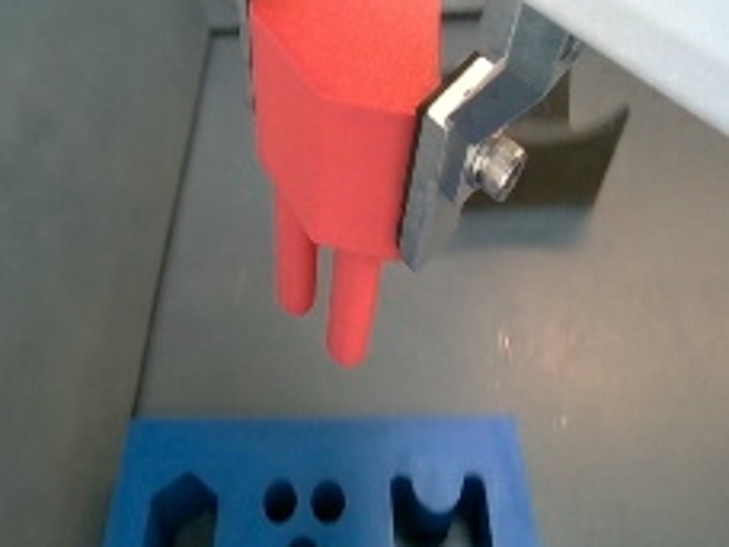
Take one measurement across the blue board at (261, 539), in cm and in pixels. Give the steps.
Real size: about 22.7 cm
Opposite edges: (107, 539), (535, 539)
Size in the image = 535 - 107 = 428 px
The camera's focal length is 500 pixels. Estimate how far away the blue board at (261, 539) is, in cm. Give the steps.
Distance = focal length * real size / size in the image = 500 * 22.7 / 428 = 26.5 cm
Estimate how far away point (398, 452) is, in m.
0.28
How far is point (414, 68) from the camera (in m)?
0.13
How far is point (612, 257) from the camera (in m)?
0.40
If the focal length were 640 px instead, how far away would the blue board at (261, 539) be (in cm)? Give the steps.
Distance = focal length * real size / size in the image = 640 * 22.7 / 428 = 33.9 cm
